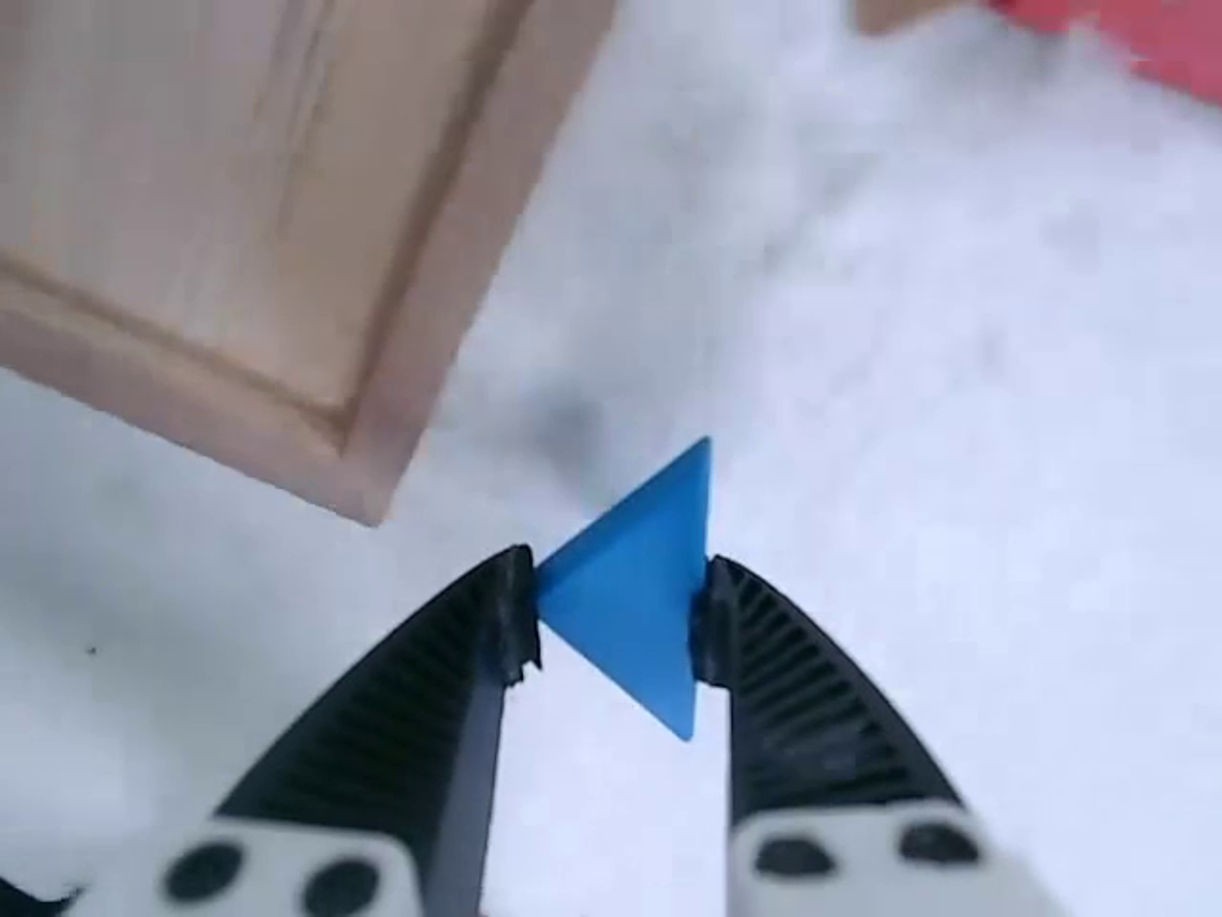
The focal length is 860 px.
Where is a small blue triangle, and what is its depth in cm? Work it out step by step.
Pixel: (621, 587)
Endpoints: (538, 578), (700, 589)
Span in pixels = √((700 − 538)² + (589 − 578)²) = 162 px
True span ≈ 2.3 cm
Distance = focal length × true span ÷ span in pixels = 860 × 2.3 ÷ 162 = 12.2 cm
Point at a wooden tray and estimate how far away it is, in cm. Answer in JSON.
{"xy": [264, 195], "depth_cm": 12.1}
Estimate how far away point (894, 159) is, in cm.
11.6
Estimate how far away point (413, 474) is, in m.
0.146
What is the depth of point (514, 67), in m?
0.105
